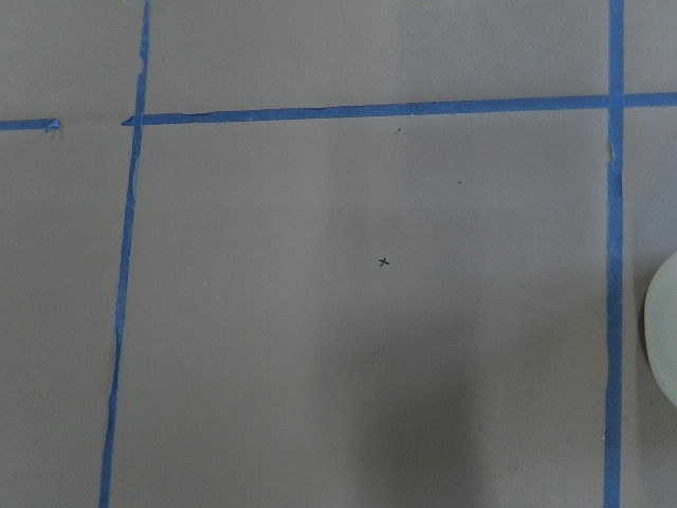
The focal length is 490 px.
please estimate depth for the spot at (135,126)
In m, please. Depth: 0.456 m.
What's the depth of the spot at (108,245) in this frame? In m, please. I'd say 0.453 m.
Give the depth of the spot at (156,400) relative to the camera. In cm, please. Looks like 42.7 cm.
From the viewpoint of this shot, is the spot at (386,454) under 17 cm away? No
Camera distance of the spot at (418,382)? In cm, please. The spot at (418,382) sits about 37.7 cm away.
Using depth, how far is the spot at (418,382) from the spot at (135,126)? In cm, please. It comes to 34.1 cm.
